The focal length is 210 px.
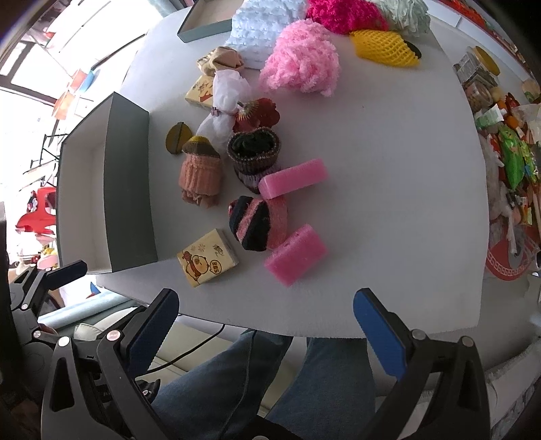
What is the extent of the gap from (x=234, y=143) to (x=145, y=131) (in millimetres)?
222

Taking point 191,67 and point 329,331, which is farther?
point 191,67

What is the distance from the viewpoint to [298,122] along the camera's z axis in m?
0.248

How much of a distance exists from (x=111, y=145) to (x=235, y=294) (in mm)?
278

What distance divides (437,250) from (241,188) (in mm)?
285

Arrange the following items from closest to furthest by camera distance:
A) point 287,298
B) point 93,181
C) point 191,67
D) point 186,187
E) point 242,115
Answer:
point 242,115
point 186,187
point 287,298
point 191,67
point 93,181

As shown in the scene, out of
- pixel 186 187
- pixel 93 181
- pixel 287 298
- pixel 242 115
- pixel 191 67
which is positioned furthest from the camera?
pixel 93 181

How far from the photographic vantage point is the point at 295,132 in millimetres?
249

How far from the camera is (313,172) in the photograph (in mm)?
202

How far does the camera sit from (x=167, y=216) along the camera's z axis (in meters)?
0.288

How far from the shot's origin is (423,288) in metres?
0.217

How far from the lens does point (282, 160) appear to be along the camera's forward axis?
25.3cm

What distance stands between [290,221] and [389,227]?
12.7 centimetres

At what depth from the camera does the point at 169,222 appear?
0.943 ft

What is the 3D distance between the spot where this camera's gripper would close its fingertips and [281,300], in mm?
138

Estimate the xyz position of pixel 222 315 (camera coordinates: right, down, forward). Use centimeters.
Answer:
(-5.9, 11.8, 27.1)

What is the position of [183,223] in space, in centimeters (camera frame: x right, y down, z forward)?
(-11.7, -1.1, 28.2)

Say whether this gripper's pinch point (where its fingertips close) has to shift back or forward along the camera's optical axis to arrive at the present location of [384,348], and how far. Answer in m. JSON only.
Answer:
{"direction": "back", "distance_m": 0.062}

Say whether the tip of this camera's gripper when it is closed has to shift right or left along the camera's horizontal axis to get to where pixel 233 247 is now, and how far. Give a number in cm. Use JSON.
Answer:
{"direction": "left", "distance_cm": 4.1}

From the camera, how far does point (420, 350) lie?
51 millimetres

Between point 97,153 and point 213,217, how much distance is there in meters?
0.328

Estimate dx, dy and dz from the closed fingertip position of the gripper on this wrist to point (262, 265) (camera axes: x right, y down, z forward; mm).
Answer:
(-4, 6, 130)

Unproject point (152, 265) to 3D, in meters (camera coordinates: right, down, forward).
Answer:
(-0.180, 0.055, 0.295)

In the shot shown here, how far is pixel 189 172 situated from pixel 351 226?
201mm

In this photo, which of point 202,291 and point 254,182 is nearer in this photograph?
point 254,182

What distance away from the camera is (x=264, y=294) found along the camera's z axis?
0.851ft

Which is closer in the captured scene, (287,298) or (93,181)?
(287,298)
